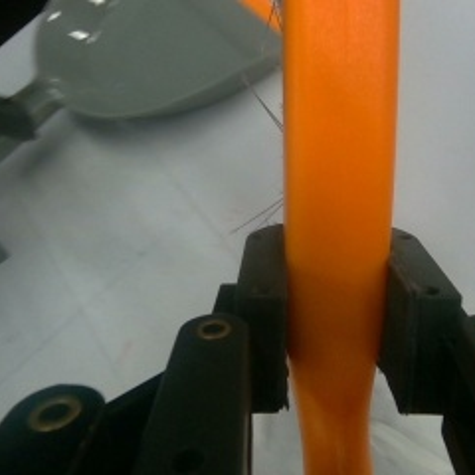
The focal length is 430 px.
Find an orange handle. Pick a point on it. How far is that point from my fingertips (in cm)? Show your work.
Where the fingertips would meet: pixel (323, 270), depth ~ 11.2 cm
Orange handle: pixel (341, 32), depth ~ 7.8 cm
Forward = object depth - fingertip depth = 7.8 - 11.2 = -3.4 cm
Right of the fingertips ~ 0.0 cm
Down from the fingertips ~ -4.6 cm
Total distance = sqrt(forward**2 + right**2 + down**2) = sqrt((-3.4)**2 + 0.0**2 + (-4.6)**2) = 5.7 cm
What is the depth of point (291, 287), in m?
0.091
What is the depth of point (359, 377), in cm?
9.4
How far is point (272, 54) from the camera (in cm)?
26.5
